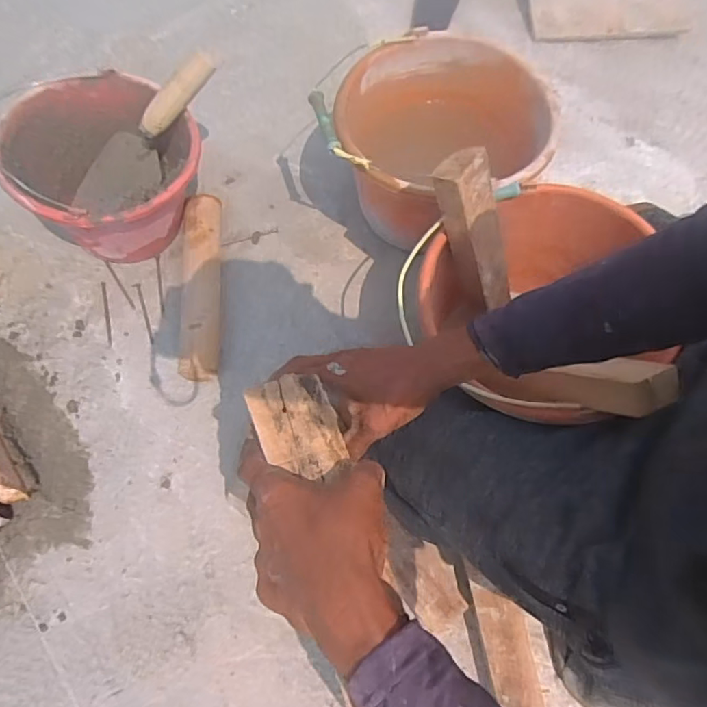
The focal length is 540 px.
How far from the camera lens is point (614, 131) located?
1.007 m

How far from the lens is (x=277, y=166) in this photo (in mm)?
920

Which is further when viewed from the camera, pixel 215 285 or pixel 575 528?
pixel 215 285

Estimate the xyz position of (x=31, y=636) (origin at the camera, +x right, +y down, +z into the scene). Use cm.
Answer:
(-37.3, 32.8, 61.0)

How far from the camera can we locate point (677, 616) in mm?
376

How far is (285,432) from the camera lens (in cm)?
38.3

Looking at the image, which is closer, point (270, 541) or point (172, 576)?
point (270, 541)

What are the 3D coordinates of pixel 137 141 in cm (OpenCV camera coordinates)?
(-31.1, -30.4, 77.7)

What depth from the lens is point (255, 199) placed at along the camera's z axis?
874mm

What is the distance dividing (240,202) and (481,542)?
24.40 inches

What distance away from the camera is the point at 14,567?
629 mm

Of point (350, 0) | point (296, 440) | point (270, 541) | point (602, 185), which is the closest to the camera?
point (270, 541)

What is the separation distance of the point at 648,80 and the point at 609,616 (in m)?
1.021

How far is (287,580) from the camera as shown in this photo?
31.2cm

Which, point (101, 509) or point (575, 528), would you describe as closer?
point (575, 528)

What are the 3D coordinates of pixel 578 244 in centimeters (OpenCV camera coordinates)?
(28.2, -13.6, 69.5)

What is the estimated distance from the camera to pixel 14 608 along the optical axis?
2.032 feet

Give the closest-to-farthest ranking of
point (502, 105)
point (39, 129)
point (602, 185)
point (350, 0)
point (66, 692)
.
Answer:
point (66, 692) < point (39, 129) < point (502, 105) < point (602, 185) < point (350, 0)

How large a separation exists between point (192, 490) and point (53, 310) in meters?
0.339

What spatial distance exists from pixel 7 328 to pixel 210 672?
54.0 centimetres

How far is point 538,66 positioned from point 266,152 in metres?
0.554

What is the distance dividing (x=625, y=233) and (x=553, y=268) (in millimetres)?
90

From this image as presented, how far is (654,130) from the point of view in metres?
1.015
